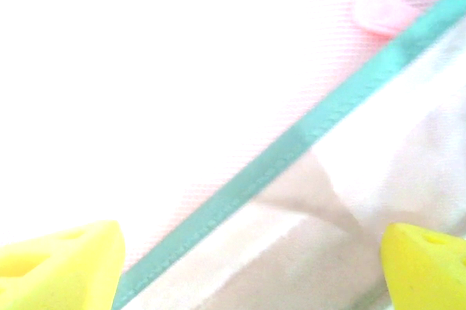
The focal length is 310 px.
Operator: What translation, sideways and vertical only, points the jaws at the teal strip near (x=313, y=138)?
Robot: Right 20 mm and up 23 mm
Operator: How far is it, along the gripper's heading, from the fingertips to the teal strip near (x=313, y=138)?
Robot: 24 mm
